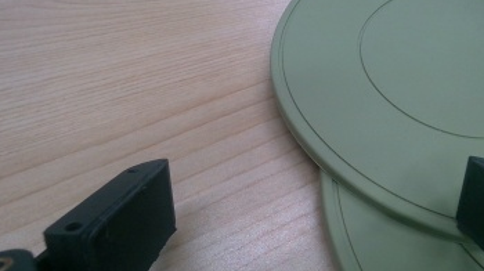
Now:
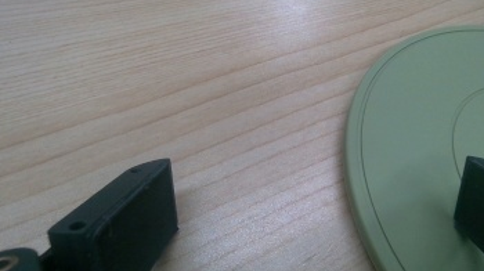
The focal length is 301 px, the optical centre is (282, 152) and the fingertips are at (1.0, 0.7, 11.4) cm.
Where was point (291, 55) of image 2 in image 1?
[270, 82]
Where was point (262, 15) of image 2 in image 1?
[242, 43]
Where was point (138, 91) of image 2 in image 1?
[118, 123]
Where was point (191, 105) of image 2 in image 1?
[170, 135]
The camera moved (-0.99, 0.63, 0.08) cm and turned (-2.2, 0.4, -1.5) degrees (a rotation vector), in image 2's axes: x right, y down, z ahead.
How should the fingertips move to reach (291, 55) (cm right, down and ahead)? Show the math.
Same point in image 1: (270, 82)
Lens distortion: small
With the camera's turn undone = (270, 82) rotated by (2.2, -0.4, 1.5) degrees = (270, 69)
Shift in x = 270 - 291 = -21 px
Pixels from centre = 270 - 282 = -12 px
Depth = (focal length · move right - pixels from centre · move ahead) / shift = (301 · (-0.99) - (-12) · 0.08) / (-21) = (-297.99 - (-0.96)) / (-21) = -297.03 / (-21) = 14.1 cm
Right of the camera = (x - centre x) · depth / focal length = (291 - 282) · 14.1 / 301 = 0.4 cm
Down from the camera = (y - centre y) · depth / focal length = (55 - 152) · 14.1 / 301 = -4.5 cm
Offset = (right, down, depth) - fingertips = (0.4, -4.5, 14.1) - (1.0, 0.7, 11.4) = (-0.6, -5.2, 2.7) cm
Between the fingers? no
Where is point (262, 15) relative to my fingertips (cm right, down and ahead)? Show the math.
Same point in image 1: (242, 43)
Lens distortion: small
With the camera's turn undone = (242, 43) rotated by (2.2, -0.4, 1.5) degrees = (242, 29)
Shift in x = 242 - 262 = -20 px
Pixels from centre = 242 - 282 = -40 px
Depth = (focal length · move right - pixels from centre · move ahead) / shift = (301 · (-0.99) - (-40) · 0.08) / (-20) = (-297.99 - (-3.2)) / (-20) = -294.79 / (-20) = 14.7 cm
Right of the camera = (x - centre x) · depth / focal length = (262 - 282) · 14.7 / 301 = -1.0 cm
Down from the camera = (y - centre y) · depth / focal length = (15 - 152) · 14.7 / 301 = -6.7 cm
Offset = (right, down, depth) - fingertips = (-1.0, -6.7, 14.7) - (1.0, 0.7, 11.4) = (-2.0, -7.4, 3.3) cm
Between the fingers? no
